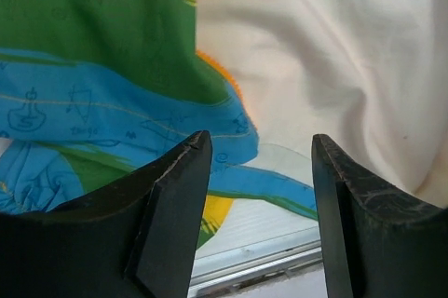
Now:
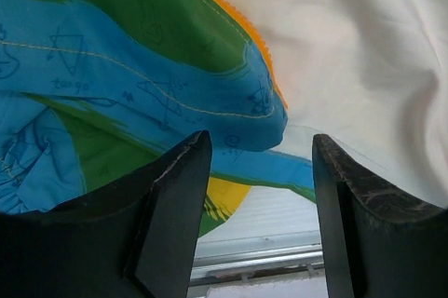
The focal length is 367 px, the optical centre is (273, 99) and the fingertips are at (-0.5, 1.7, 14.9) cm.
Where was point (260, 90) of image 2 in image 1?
[241, 115]
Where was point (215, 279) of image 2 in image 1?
[207, 296]
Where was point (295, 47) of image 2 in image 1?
[258, 82]
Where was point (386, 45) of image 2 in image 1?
[325, 73]
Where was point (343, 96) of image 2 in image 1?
[297, 116]
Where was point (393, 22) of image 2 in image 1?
[327, 56]
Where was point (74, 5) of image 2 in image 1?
[84, 67]
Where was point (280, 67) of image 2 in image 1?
[248, 98]
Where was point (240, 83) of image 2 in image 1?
[228, 110]
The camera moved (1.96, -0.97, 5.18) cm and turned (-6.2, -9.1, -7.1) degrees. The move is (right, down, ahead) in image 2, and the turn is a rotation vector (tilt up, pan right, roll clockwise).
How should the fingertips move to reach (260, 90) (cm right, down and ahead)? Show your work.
In image 1: (241, 115)
Lens distortion: small
With the camera's turn undone = (241, 115) rotated by (6.2, 9.1, 7.1) degrees = (300, 75)
Disparity in x = 300 - 260 = 40 px
Pixels from centre = 300 - 273 = 27 px
Depth = (focal length * move right - pixels from centre * move ahead) / disparity = (367 * 1.96 - 27 * 5.18) / 40 = (719.32 - 139.86) / 40 = 579.46 / 40 = 14.5 cm
Right of the camera = (x - centre x) * depth / focal length = (260 - 273) * 14.5 / 367 = -0.5 cm
Down from the camera = (y - centre y) * depth / focal length = (90 - 99) * 14.5 / 367 = -0.4 cm
Offset = (right, down, depth) - fingertips = (-0.5, -0.4, 14.5) - (-0.5, 1.7, 14.9) = (0.0, -2.1, -0.4) cm
Is that point where the fingertips would close? maybe
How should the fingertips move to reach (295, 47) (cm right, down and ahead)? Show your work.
In image 1: (258, 82)
Lens distortion: small
With the camera's turn undone = (258, 82) rotated by (6.2, 9.1, 7.1) degrees = (321, 44)
Disparity in x = 321 - 295 = 26 px
Pixels from centre = 321 - 273 = 48 px
Depth = (focal length * move right - pixels from centre * move ahead) / disparity = (367 * 1.96 - 48 * 5.18) / 26 = (719.32 - 248.64) / 26 = 470.68 / 26 = 18.1 cm
Right of the camera = (x - centre x) * depth / focal length = (295 - 273) * 18.1 / 367 = 1.1 cm
Down from the camera = (y - centre y) * depth / focal length = (47 - 99) * 18.1 / 367 = -2.6 cm
Offset = (right, down, depth) - fingertips = (1.1, -2.6, 18.1) - (-0.5, 1.7, 14.9) = (1.6, -4.3, 3.2) cm
Is that point where the fingertips would close? no
